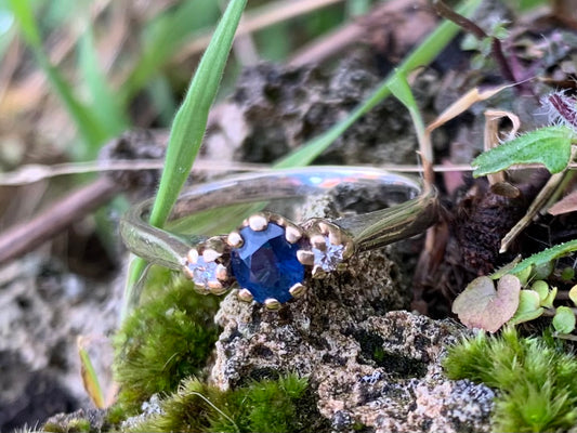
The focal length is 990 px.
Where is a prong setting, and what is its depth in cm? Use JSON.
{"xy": [208, 266], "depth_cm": 5.8}
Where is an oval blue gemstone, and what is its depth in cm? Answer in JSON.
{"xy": [266, 263], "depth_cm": 5.7}
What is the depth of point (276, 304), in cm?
5.7
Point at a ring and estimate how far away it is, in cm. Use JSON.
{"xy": [276, 237], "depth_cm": 5.8}
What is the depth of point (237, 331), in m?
0.06
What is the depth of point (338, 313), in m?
0.06
